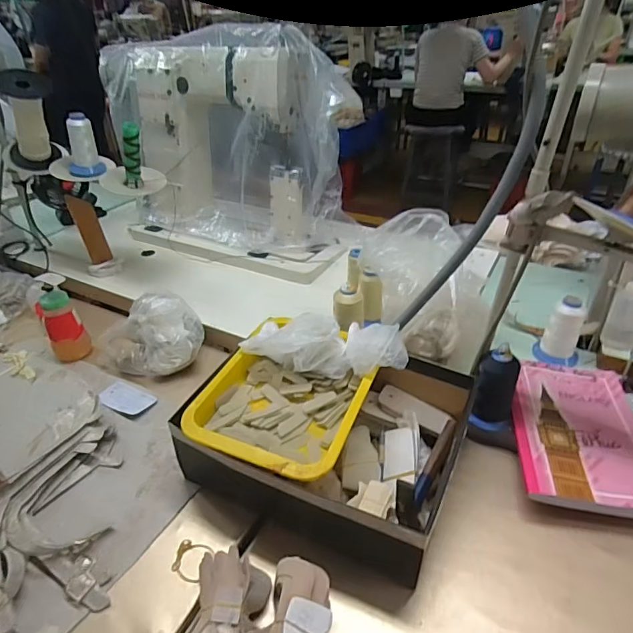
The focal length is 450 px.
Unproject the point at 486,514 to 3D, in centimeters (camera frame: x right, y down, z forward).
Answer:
(20.9, 24.3, 55.8)

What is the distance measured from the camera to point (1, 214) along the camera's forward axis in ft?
3.443

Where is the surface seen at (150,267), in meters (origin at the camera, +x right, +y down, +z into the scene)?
(-0.374, -0.111, 1.025)

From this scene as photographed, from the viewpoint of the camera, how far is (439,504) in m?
0.582

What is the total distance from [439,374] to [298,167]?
59.1 cm

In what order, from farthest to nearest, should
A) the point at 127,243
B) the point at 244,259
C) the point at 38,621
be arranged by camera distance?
the point at 127,243 → the point at 244,259 → the point at 38,621

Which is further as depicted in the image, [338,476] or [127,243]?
[127,243]

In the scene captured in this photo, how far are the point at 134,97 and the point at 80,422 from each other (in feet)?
2.542

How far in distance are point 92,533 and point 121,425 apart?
16.9 cm

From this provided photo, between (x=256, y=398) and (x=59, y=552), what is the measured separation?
28.4 centimetres

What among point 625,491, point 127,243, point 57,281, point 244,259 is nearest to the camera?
point 625,491

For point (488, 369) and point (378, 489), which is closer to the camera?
point (378, 489)

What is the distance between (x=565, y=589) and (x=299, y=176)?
0.856m

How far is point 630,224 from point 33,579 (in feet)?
2.463

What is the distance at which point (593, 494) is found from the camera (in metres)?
0.529

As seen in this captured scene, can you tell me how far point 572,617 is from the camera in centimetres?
46.4

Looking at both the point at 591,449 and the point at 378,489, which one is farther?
the point at 591,449

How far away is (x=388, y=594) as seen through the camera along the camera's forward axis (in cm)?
49.8

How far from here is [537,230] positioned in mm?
520

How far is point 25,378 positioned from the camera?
781 mm

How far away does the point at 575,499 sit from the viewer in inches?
20.83

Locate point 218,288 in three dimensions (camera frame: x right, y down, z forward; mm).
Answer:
(-206, -59, 952)

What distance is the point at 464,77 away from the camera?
8.135 feet
